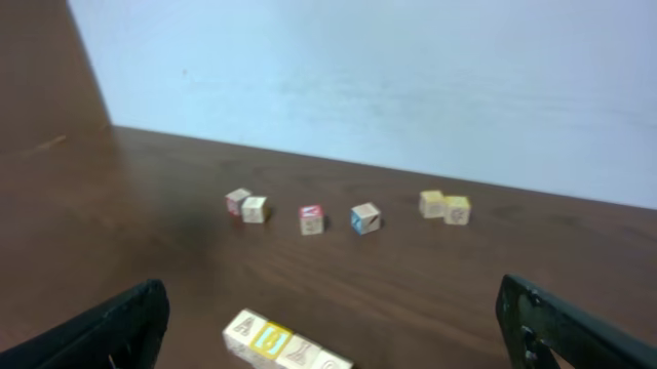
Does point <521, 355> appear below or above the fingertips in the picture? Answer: Below.
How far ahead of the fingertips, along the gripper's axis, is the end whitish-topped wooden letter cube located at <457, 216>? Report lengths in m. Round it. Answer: 0.34m.
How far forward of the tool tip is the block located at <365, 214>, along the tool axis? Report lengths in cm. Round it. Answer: 33cm.
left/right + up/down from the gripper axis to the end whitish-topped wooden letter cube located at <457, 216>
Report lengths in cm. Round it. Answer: Right: 18cm, down: 17cm.
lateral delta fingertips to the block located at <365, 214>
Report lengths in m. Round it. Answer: Right: 0.05m.
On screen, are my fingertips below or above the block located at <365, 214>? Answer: Below.
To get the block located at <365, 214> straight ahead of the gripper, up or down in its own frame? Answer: Down.
